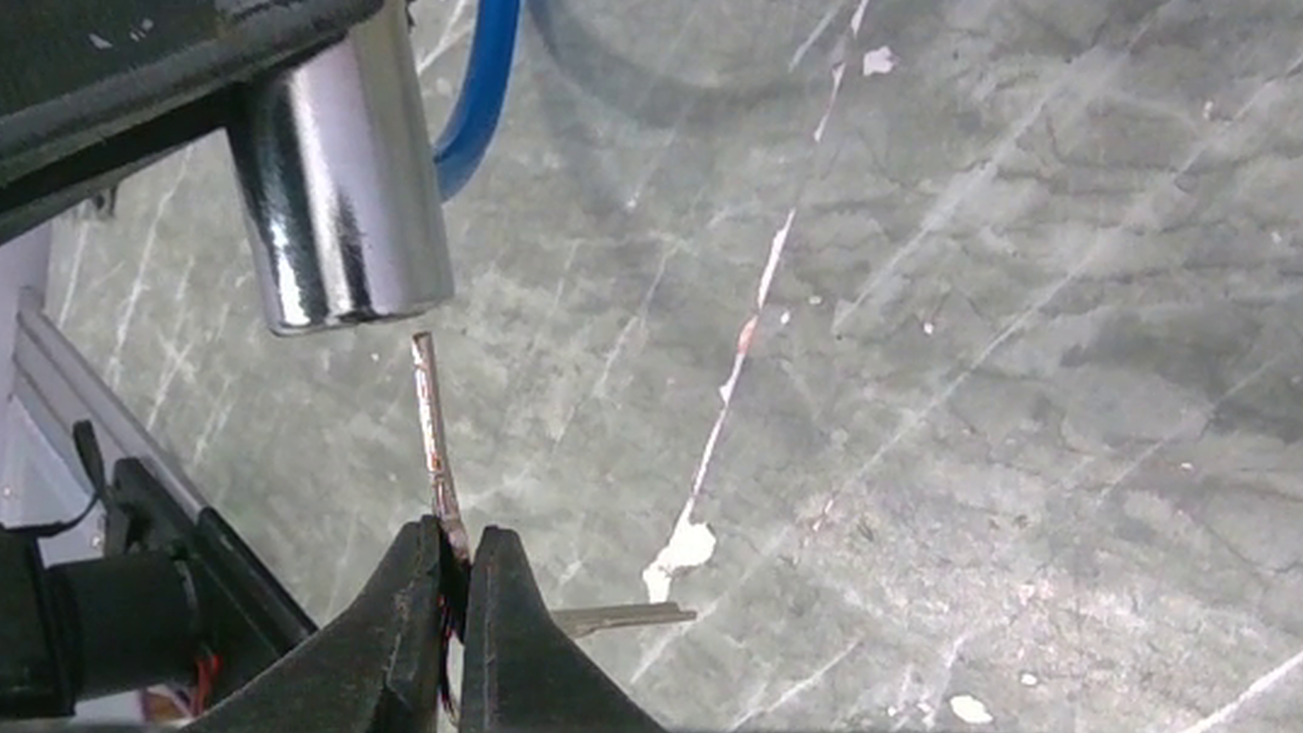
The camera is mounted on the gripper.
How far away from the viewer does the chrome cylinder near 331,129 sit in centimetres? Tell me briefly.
The depth is 12.2cm.
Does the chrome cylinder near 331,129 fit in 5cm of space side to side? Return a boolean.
True
